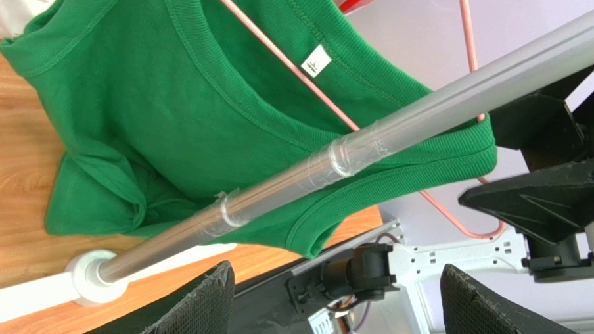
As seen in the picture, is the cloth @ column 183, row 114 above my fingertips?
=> Yes.
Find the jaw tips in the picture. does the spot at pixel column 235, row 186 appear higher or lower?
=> Higher.
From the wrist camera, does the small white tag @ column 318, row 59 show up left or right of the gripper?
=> Left.
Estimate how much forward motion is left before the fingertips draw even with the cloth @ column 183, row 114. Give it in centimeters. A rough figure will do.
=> 18 cm.
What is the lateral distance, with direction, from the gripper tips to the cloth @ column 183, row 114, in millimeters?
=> Left: 119 mm.
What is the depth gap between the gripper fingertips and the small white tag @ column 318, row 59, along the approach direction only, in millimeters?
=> 156 mm.
